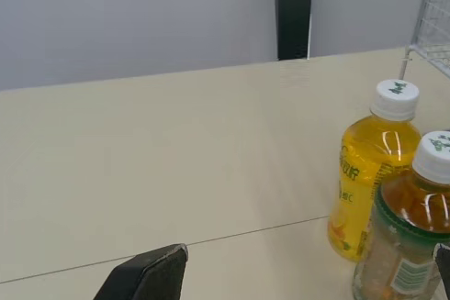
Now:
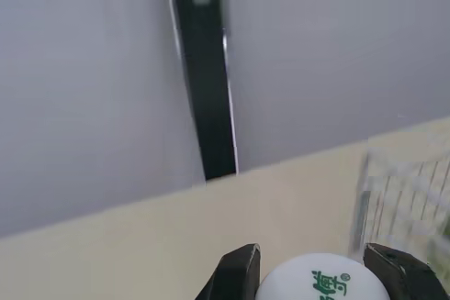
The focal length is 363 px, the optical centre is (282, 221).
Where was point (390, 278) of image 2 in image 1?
on the gripper
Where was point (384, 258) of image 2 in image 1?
on the gripper
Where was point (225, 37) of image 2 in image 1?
out of view
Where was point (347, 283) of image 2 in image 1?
moved
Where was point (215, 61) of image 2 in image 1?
out of view
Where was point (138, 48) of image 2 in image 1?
out of view
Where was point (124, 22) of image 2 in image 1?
out of view
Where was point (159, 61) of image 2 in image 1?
out of view
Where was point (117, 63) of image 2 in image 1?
out of view
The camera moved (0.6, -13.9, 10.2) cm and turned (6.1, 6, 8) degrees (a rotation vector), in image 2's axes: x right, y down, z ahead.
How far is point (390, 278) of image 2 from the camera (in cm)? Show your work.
In image 1: it moves with the camera, so can't triangulate
Depth by eye ≈ 8.1 cm
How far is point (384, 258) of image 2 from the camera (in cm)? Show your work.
In image 1: it moves with the camera, so can't triangulate
Depth by eye ≈ 8.5 cm
